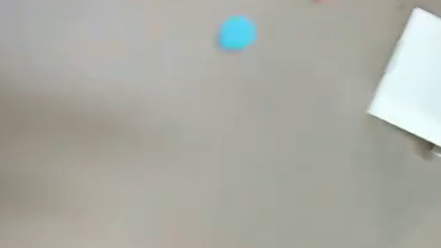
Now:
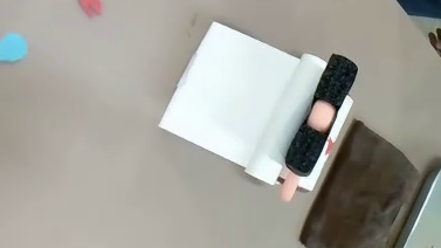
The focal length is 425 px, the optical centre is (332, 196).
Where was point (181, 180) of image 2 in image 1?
[376, 161]
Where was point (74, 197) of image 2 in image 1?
[290, 187]
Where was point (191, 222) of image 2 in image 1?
[378, 199]
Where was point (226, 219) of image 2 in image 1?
[402, 193]
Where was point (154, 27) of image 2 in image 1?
[369, 13]
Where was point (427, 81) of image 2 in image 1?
out of view
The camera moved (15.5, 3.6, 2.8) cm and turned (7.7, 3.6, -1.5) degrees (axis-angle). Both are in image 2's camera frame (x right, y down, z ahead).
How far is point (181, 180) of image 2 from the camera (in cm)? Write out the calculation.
Match in image 1: (376, 161)
Lens distortion: too large to triangulate
Depth by eye ≈ 37.2 cm
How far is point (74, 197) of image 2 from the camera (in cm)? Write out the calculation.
Match in image 1: (290, 187)
Lens distortion: too large to triangulate
Depth by eye ≈ 30.1 cm
